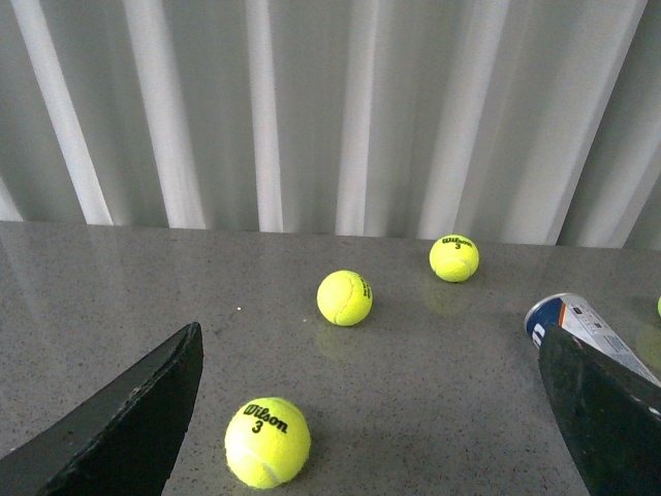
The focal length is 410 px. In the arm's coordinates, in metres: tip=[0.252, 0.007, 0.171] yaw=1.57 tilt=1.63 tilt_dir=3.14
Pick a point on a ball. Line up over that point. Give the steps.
Ball: at (266, 441)
Spot straight below the gripper: below the image
Gap right in the image ≈ -0.051 m
Gap up in the image ≈ 0.133 m
Image right, in the arm's axes = (cos(yaw), sin(yaw)) = (cos(1.57), sin(1.57)) = (0.001, 1.000)
Image up, in the arm's axes = (-sin(yaw), cos(yaw)) = (-1.000, 0.001)
Move = gap right × image right + gap up × image up = -0.051 × (0.001, 1.000) + 0.133 × (-1.000, 0.001) = (-0.133, -0.051) m
Target = tip + move = (0.252, 0.007) + (-0.133, -0.051) = (0.119, -0.044) m
Distance to move = √((-0.133)² + (-0.051)²) = 0.142 m
Lined up to begin with (within 0.02 m)? 0.142 ≥ 0.02, so no
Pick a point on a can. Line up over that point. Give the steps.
Can: at (578, 323)
Spot straight below the gripper: below the image
Gap right in the image ≈ 0.235 m
Gap up in the image ≈ 0.238 m
Image right, in the arm's axes = (cos(yaw), sin(yaw)) = (cos(1.57), sin(1.57)) = (0.001, 1.000)
Image up, in the arm's axes = (-sin(yaw), cos(yaw)) = (-1.000, 0.001)
Move = gap right × image right + gap up × image up = 0.235 × (0.001, 1.000) + 0.238 × (-1.000, 0.001) = (-0.238, 0.235) m
Target = tip + move = (0.252, 0.007) + (-0.238, 0.235) = (0.014, 0.242) m
Distance to move = √((-0.238)² + 0.235²) = 0.334 m
Lined up to begin with (within 0.02 m)? 0.334 ≥ 0.02, so no
